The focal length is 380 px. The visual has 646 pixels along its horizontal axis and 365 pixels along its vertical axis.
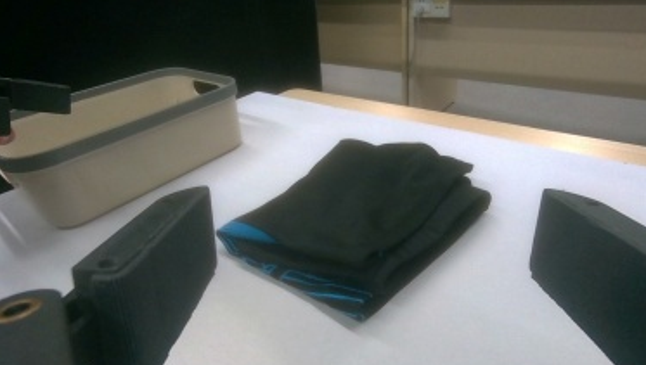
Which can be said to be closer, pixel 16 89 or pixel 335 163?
pixel 16 89

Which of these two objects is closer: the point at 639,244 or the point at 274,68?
the point at 639,244

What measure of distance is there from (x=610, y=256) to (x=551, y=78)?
1706 mm

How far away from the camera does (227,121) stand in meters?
0.50

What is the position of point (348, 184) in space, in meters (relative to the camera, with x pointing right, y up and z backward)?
(0.026, -0.002, -0.368)

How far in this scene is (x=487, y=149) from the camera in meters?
0.45

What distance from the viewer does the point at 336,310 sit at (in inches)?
10.77

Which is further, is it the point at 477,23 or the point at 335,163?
the point at 477,23

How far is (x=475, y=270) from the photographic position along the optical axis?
11.44 inches

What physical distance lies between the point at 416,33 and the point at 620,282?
72.88 inches

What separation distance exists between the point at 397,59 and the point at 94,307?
192.4 centimetres

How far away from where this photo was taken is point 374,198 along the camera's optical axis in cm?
33.9

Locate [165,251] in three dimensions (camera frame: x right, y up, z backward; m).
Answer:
(-0.030, -0.013, -0.073)

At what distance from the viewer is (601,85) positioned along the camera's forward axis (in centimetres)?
137.3

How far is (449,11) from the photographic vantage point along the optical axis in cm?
157.3

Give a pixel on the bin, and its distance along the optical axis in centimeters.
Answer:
[135, 140], 41.3 centimeters

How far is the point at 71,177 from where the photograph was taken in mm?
377

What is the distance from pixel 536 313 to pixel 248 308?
20.3cm
